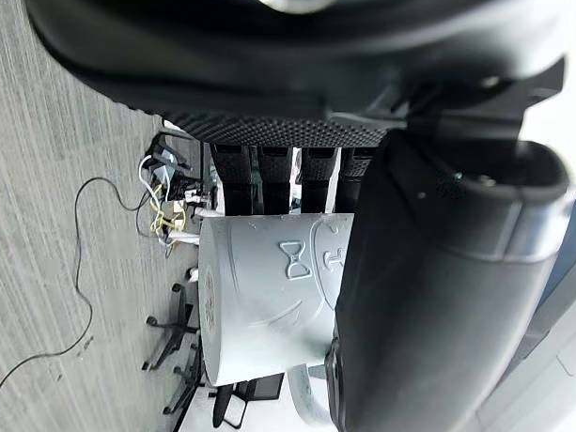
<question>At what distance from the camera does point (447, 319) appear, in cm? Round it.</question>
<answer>5 centimetres</answer>
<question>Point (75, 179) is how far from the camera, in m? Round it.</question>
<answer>1.03 metres</answer>
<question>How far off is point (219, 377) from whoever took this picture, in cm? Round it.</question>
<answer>10 centimetres</answer>
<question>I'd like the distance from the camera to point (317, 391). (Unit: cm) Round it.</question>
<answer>10 centimetres</answer>
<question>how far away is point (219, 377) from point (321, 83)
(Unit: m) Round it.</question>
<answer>0.10 metres</answer>
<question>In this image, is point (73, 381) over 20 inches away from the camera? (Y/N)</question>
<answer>Y</answer>
